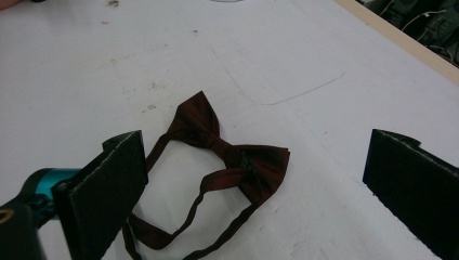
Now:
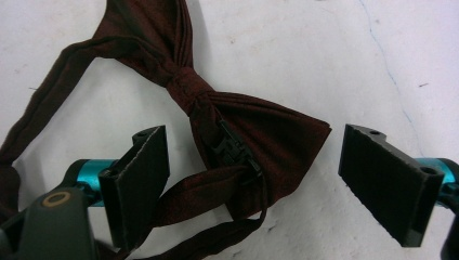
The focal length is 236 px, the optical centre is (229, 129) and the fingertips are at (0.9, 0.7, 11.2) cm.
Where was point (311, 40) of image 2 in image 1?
[271, 121]
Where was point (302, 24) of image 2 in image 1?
[265, 115]
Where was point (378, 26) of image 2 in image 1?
[299, 111]
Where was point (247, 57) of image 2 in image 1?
[243, 132]
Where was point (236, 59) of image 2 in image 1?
[238, 133]
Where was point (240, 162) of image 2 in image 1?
[247, 169]
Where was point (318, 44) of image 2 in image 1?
[275, 122]
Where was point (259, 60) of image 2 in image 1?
[249, 132]
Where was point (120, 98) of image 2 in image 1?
[182, 159]
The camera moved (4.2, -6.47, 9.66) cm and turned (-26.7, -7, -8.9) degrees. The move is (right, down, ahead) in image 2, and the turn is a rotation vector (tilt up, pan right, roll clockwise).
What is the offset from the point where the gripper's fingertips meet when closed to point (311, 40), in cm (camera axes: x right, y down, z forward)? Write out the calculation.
Match in image 1: (271, 121)
Lens distortion: small
Without the rotation = (271, 121) rotated by (26.7, 7, 8.9) degrees = (320, 9)
Disparity in y = 9 − 40 = -31 px
Pixels from centre = 9 − 129 = -120 px
Depth = (focal length × move down − pixels from centre × move ahead) / disparity = (236 × (-6.47) − (-120) × 9.66) / (-31) = (-1526.92 − (-1159.2)) / (-31) = -367.72 / (-31) = 11.9 cm
Right of the camera = (x − centre x) × depth / focal length = (311 − 229) × 11.9 / 236 = 4.1 cm
Down from the camera = (y − centre y) × depth / focal length = (40 − 129) × 11.9 / 236 = -4.5 cm
Offset = (right, down, depth) − fingertips = (4.1, -4.5, 11.9) − (0.9, 0.7, 11.2) = (3.2, -5.2, 0.7) cm
Between the fingers? no
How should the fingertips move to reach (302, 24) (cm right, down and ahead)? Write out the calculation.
Match in image 1: (265, 115)
Lens distortion: small
Without the rotation = (265, 115) rotated by (26.7, 7, 8.9) degrees = (315, 0)
Disparity in y = 0 − 24 = -24 px
Pixels from centre = 0 − 129 = -129 px
Depth = (focal length × move down − pixels from centre × move ahead) / disparity = (236 × (-6.47) − (-129) × 9.66) / (-24) = (-1526.92 − (-1246.14)) / (-24) = -280.78 / (-24) = 11.7 cm
Right of the camera = (x − centre x) × depth / focal length = (302 − 229) × 11.7 / 236 = 3.6 cm
Down from the camera = (y − centre y) × depth / focal length = (24 − 129) × 11.7 / 236 = -5.2 cm
Offset = (right, down, depth) − fingertips = (3.6, -5.2, 11.7) − (0.9, 0.7, 11.2) = (2.7, -5.9, 0.5) cm
Between the fingers? no
